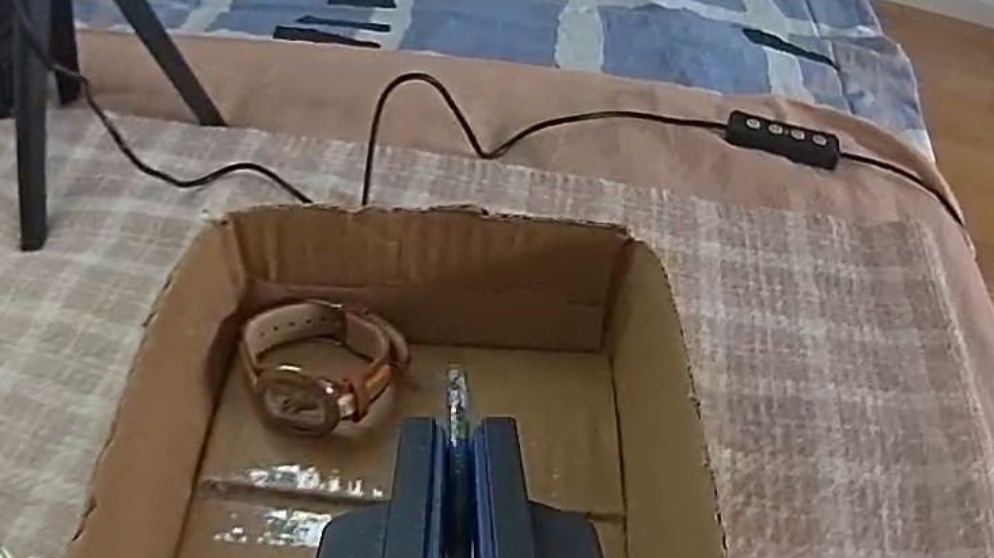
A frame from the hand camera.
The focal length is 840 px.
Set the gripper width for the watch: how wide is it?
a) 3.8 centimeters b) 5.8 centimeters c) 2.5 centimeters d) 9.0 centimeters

b)

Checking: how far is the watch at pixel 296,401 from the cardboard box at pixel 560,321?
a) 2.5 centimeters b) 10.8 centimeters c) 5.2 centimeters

b)

